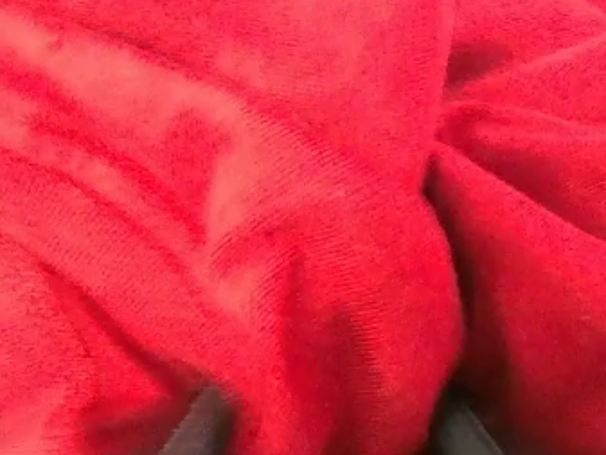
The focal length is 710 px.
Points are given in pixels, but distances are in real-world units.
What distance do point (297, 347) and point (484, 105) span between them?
2.56 inches

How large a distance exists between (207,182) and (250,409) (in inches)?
1.65

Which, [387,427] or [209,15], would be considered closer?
[387,427]

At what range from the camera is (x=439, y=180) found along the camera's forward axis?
136 millimetres

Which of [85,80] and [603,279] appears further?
[85,80]

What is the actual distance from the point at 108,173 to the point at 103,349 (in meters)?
0.034

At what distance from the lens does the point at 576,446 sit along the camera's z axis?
4.63 inches

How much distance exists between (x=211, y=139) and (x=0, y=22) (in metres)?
0.058

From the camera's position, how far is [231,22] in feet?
0.451

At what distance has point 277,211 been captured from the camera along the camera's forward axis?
0.122 metres

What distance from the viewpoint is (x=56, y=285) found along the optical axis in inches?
5.45

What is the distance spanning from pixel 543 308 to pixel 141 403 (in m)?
0.076

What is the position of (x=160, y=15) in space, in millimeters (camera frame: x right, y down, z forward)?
(-27, -40, 142)

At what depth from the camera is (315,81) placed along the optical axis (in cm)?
13.0

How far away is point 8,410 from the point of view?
0.132 meters

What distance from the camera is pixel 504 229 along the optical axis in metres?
0.128

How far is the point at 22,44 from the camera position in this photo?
0.496 feet

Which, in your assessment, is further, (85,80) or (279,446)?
(85,80)

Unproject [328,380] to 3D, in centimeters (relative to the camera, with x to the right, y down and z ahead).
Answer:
(0.4, 2.6, 12.0)

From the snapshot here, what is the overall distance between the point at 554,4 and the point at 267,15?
2.53 inches

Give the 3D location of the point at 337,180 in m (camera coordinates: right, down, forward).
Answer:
(0.006, -0.008, 0.122)
